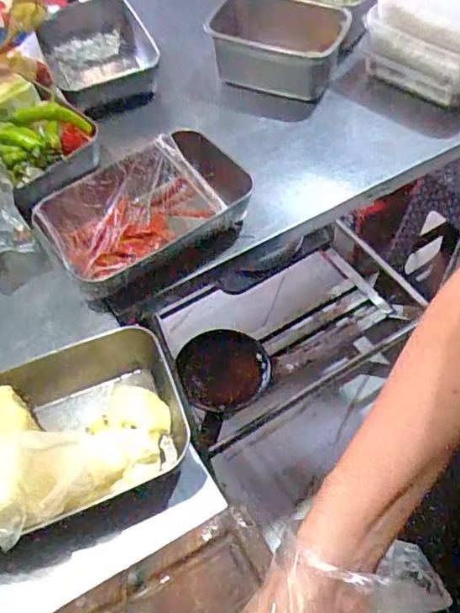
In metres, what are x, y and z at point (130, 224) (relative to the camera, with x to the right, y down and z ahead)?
(-0.115, -0.094, 0.626)

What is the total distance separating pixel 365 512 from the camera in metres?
0.289

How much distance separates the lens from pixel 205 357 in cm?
118.8

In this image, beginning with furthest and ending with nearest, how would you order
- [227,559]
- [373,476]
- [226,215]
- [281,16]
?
[281,16] > [226,215] > [227,559] > [373,476]

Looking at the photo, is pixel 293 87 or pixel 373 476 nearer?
pixel 373 476

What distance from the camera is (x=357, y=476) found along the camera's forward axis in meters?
0.299

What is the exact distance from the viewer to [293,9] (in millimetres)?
811

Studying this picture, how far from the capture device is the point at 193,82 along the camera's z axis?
0.843 metres

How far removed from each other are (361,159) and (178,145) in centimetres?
24.2

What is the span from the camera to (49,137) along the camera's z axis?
676 millimetres

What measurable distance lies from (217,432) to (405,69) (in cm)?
76.2

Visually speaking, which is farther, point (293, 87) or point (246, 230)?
point (293, 87)

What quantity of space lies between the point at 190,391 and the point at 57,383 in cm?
65.5

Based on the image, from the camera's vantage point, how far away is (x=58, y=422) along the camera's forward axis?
51.1cm

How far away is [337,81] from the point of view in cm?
79.8

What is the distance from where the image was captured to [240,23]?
0.860 metres

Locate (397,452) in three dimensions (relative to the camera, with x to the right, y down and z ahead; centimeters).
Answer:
(9.9, 8.6, 30.7)

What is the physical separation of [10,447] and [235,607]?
0.204m

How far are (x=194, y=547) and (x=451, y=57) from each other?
0.657 m

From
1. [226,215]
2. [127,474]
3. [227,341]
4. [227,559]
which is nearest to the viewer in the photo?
[227,559]

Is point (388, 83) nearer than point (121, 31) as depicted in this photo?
Yes

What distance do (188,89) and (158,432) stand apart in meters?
0.555

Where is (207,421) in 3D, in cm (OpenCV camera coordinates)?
(-4.8, 24.8, 113.5)
